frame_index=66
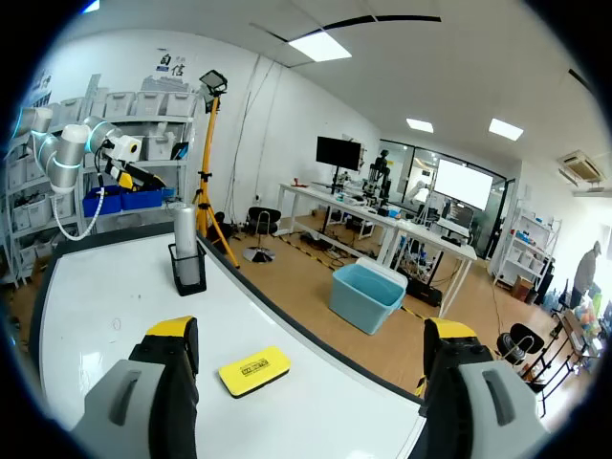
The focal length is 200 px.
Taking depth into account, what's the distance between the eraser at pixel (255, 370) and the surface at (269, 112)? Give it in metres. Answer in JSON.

{"result_m": 3.15}

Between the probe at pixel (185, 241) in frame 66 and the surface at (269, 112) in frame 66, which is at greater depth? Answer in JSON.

{"result": "surface at (269, 112) in frame 66"}

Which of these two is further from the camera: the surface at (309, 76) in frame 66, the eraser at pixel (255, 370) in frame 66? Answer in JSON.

{"result": "surface at (309, 76) in frame 66"}

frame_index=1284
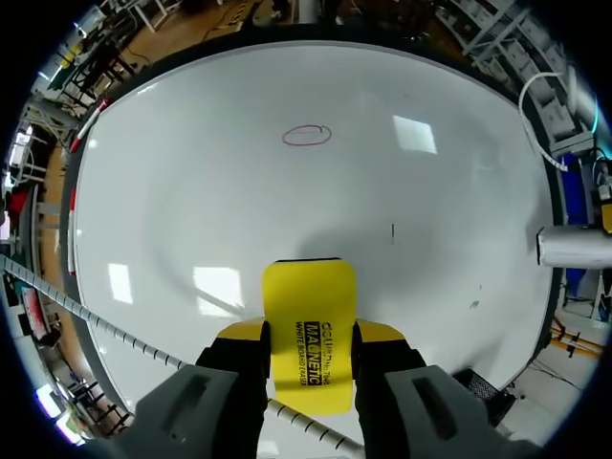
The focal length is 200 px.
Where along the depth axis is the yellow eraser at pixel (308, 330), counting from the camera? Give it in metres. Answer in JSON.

{"result_m": 0.09}

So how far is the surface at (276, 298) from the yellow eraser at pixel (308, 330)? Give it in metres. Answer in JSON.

{"result_m": 0.02}

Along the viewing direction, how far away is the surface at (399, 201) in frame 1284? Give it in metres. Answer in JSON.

{"result_m": 0.16}

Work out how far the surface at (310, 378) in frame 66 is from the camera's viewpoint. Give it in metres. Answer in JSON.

{"result_m": 0.27}

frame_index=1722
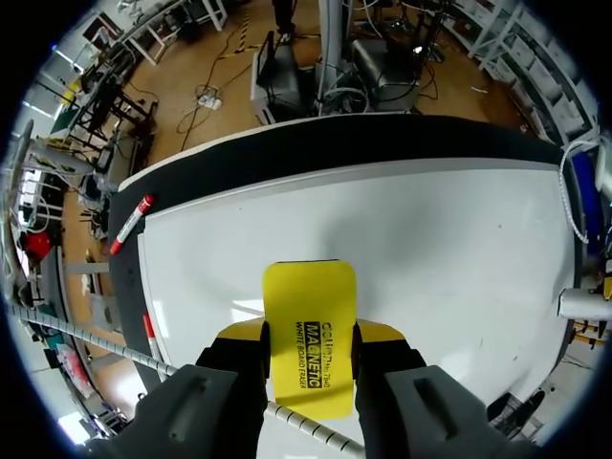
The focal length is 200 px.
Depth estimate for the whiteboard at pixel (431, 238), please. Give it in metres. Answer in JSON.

{"result_m": 0.19}

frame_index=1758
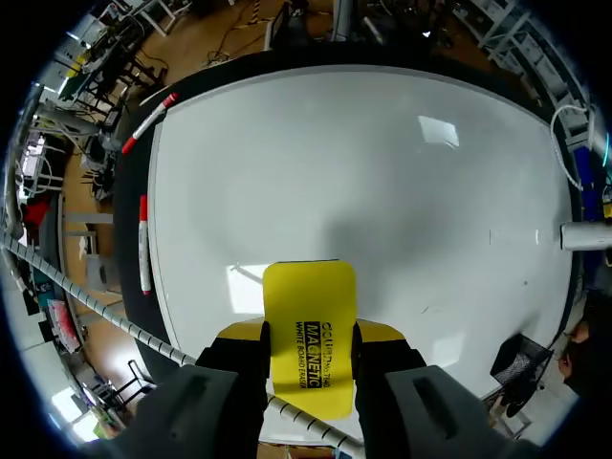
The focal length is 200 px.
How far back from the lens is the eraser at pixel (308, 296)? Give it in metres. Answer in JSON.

{"result_m": 0.09}

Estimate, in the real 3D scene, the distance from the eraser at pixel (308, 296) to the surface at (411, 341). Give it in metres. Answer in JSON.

{"result_m": 0.19}

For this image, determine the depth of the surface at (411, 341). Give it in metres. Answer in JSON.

{"result_m": 0.19}

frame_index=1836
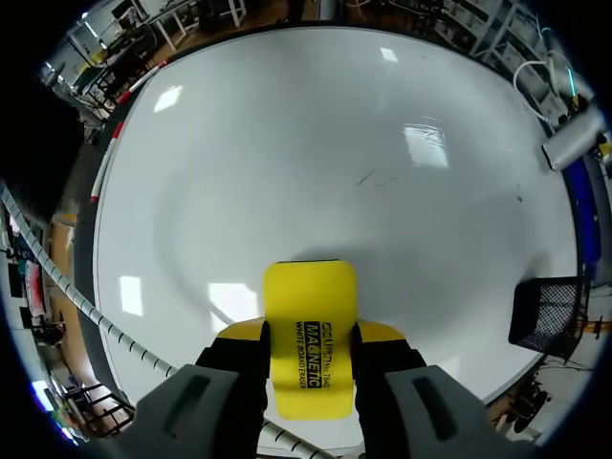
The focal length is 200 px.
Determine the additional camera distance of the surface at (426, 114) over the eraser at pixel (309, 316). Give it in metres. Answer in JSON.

{"result_m": 0.07}

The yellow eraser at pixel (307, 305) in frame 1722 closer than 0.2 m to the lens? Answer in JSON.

{"result": true}

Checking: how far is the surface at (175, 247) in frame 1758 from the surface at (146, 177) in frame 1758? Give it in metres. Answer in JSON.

{"result_m": 0.12}

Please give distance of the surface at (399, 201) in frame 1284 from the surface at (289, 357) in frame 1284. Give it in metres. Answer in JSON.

{"result_m": 0.15}

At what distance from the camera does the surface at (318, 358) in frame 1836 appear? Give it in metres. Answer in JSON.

{"result_m": 0.09}

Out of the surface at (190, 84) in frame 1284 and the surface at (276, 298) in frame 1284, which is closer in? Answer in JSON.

{"result": "surface at (276, 298) in frame 1284"}

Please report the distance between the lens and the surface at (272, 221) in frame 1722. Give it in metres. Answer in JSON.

{"result_m": 0.20}

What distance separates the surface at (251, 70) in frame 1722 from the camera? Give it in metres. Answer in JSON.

{"result_m": 1.10}

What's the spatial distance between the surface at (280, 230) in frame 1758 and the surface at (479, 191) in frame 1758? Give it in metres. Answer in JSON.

{"result_m": 0.25}

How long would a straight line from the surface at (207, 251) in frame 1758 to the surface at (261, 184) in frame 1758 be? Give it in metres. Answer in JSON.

{"result_m": 0.10}

